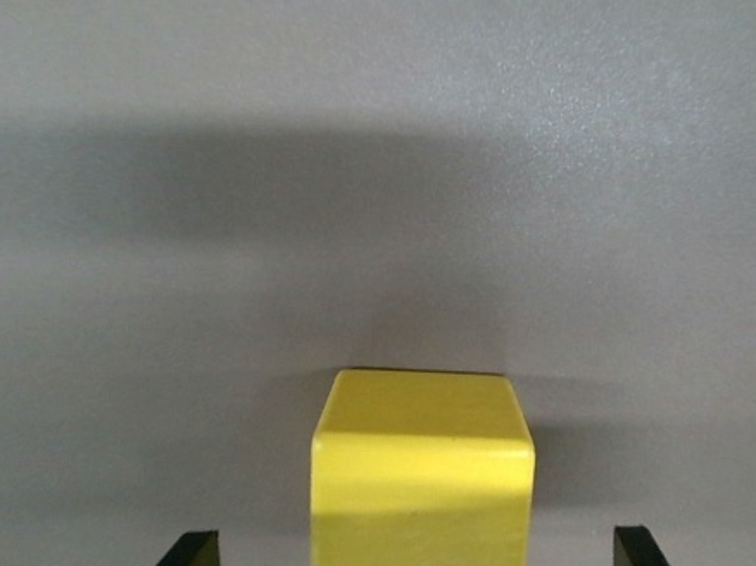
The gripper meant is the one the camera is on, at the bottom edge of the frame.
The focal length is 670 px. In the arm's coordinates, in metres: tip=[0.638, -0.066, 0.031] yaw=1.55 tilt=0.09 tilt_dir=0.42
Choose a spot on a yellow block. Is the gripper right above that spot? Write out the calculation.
Yellow block: pixel (420, 454)
Spot straight below the gripper: (417, 540)
Error right in the image ≈ 0.001 m
Error up in the image ≈ 0.028 m
Image right, in the arm's axes = (cos(yaw), sin(yaw)) = (cos(1.55), sin(1.55)) = (0.021, 1.000)
Image up, in the arm's axes = (-sin(yaw), cos(yaw)) = (-1.000, 0.021)
Move = error right · image right + error up · image up = 0.001 · (0.021, 1.000) + 0.028 · (-1.000, 0.021) = (-0.028, 0.002) m
Goal = tip + move = (0.638, -0.066) + (-0.028, 0.002) = (0.610, -0.064) m
Distance to move = √((-0.028)² + 0.002²) = 0.028 m
Lined up (within 0.02 m)? 0.028 ≥ 0.02, so no
